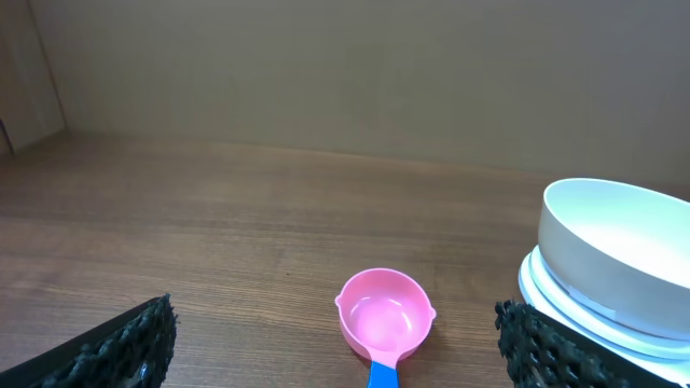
The side of the gripper that the white scale at 660,355 is on is the right.
Along the tool axis, the white scale at 660,355 sits beyond the tool tip by 4.4 inches.
From the end effector fingertips to the pink scoop at 386,312 it is 8.7 inches.
